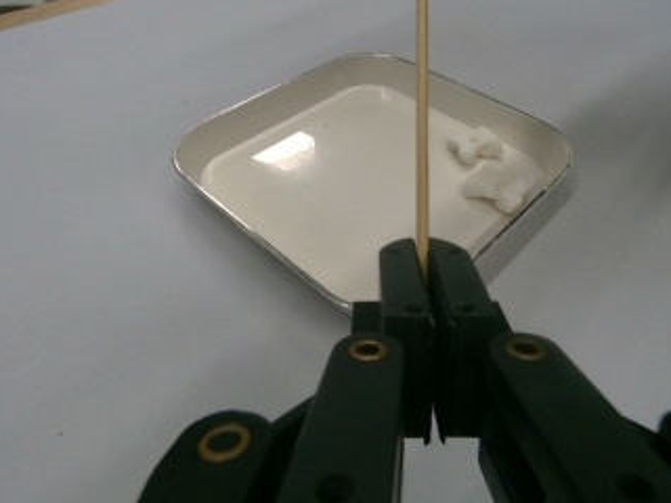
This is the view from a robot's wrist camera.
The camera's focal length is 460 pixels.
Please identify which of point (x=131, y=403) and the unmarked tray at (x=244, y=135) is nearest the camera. point (x=131, y=403)
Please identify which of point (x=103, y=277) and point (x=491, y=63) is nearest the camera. point (x=103, y=277)
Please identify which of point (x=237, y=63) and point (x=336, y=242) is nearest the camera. point (x=336, y=242)
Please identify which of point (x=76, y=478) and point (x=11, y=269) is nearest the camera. point (x=76, y=478)
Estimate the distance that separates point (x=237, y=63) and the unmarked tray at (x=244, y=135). roughly 9.3 cm
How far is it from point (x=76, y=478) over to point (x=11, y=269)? roughly 10.0 cm
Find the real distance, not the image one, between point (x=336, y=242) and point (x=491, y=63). roughly 19.5 cm
